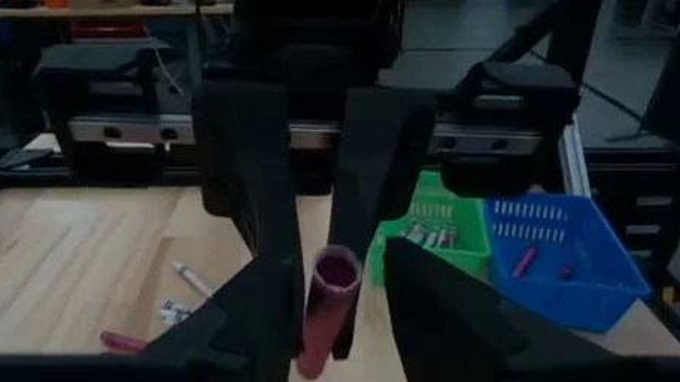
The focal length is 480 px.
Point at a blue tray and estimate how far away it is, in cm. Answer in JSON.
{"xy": [565, 285], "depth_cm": 38.0}
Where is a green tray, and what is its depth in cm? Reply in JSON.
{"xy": [440, 209], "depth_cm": 55.6}
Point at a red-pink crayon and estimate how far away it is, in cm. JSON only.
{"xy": [337, 272], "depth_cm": 10.6}
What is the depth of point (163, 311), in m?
0.433
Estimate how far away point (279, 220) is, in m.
0.135
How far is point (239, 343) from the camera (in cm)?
6.1
